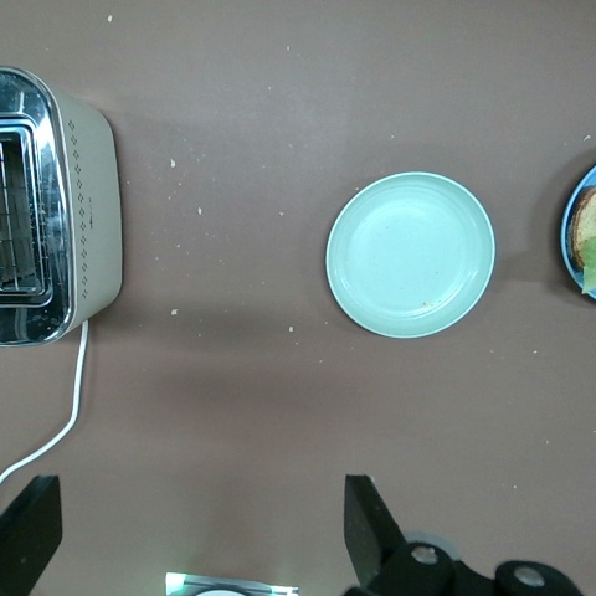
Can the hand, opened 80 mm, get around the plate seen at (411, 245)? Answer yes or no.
No
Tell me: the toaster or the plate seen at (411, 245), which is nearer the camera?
The toaster
